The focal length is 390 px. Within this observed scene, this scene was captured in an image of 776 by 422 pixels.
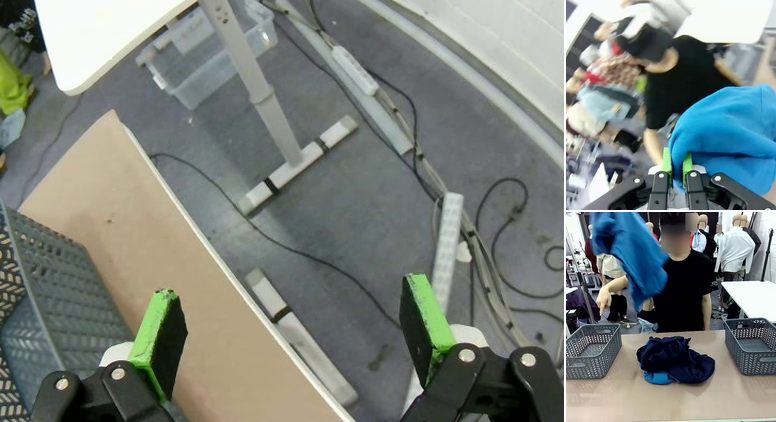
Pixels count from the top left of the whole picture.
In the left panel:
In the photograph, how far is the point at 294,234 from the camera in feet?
4.28

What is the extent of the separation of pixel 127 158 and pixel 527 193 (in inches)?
47.72

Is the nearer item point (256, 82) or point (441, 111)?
point (256, 82)

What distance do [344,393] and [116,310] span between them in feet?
3.09

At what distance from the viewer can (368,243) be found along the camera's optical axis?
123.0 cm

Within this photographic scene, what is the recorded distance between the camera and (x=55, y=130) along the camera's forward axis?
5.934ft

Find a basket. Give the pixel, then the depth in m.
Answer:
(13, 303), 0.393 m

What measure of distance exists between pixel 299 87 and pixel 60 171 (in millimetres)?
1166

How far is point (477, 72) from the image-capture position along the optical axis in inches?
49.84

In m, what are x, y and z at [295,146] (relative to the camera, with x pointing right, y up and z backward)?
(0.042, 0.205, -1.229)

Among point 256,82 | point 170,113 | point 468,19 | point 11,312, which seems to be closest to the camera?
point 11,312

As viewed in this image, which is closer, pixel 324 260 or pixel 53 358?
pixel 53 358

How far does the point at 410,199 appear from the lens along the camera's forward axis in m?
1.23

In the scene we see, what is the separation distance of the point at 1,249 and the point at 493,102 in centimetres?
146.8

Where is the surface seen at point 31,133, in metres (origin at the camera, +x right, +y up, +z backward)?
(-1.435, 0.433, -1.875)

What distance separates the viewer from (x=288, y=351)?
31.2 centimetres

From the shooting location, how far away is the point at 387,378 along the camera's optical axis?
1092mm

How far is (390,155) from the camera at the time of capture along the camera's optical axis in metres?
1.29
